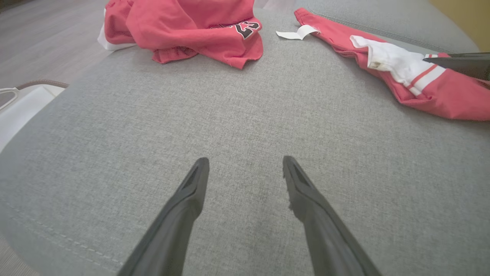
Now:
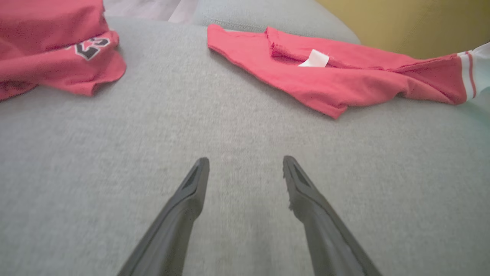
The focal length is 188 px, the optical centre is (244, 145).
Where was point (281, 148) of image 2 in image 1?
[407, 146]
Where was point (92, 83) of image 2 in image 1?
[244, 59]
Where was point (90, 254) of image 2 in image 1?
[248, 188]
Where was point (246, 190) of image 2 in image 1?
[374, 174]
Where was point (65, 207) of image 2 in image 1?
[229, 149]
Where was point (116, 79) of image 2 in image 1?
[257, 59]
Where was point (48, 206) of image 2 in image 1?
[216, 145]
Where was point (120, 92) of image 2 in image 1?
[262, 70]
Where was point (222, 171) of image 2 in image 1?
[351, 152]
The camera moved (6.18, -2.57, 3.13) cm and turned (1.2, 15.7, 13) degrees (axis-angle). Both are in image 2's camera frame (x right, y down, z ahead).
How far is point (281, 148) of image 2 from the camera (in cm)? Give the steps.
Match in image 1: (407, 146)
Lens distortion: too large to triangulate
Depth by eye ~ 16.6 cm
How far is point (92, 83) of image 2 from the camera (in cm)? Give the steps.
Match in image 1: (244, 59)
Lens distortion: too large to triangulate
Depth by eye ~ 16.3 cm
